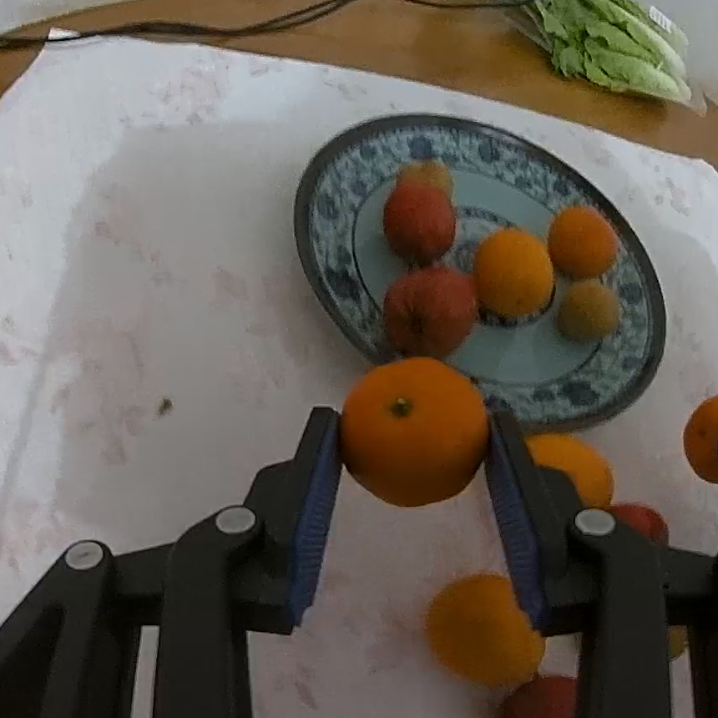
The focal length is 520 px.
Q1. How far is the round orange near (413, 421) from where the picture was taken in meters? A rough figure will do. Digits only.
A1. 0.11

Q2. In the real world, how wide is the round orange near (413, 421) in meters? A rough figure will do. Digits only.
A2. 0.03

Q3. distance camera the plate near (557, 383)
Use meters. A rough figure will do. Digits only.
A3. 0.20

